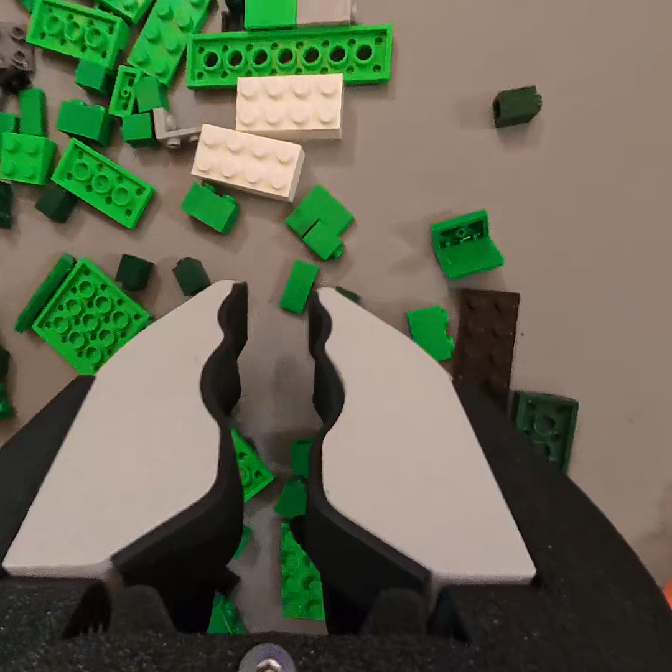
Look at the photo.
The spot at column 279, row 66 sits 6 in from the camera.
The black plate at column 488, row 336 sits 6 in from the camera.
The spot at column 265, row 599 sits 7 in from the camera.
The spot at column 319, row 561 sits 3 in from the camera.
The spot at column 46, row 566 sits 2 in from the camera.
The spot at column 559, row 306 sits 6 in from the camera.
